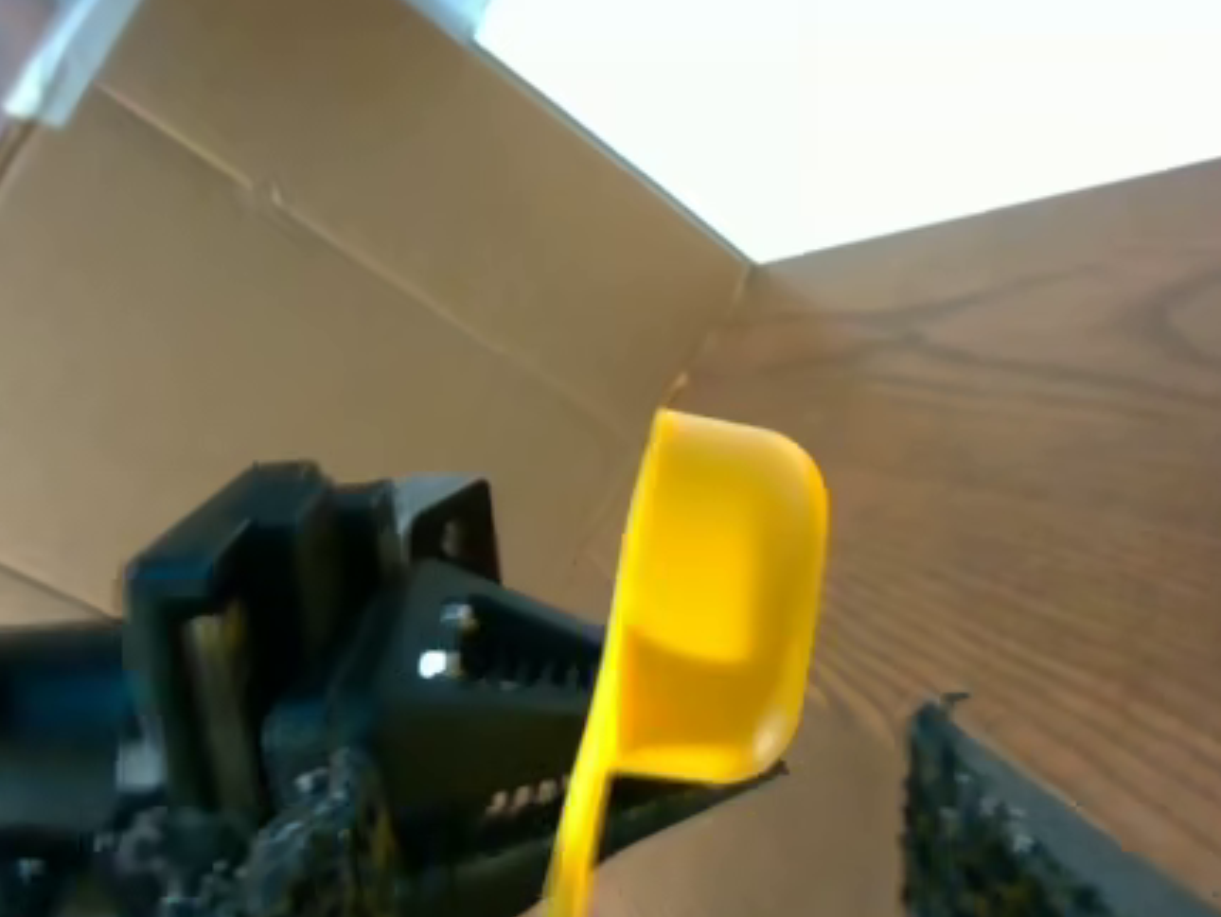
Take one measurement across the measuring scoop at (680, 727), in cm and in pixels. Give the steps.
Physical size: about 3.2 cm
Endpoints: (591, 707), (782, 750)
Size in pixels = sqrt((782 - 591)^2 + (750 - 707)^2) = 196 px
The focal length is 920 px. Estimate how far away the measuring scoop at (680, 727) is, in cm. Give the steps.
Distance from the camera = focal length * physical size / size in pixels = 920 * 3.2 / 196 = 15.0 cm
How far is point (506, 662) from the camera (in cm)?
17.9
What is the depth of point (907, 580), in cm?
50.3
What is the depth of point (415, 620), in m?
0.171
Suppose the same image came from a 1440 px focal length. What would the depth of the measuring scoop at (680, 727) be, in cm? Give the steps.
Distance from the camera = focal length * physical size / size in pixels = 1440 * 3.2 / 196 = 23.5 cm
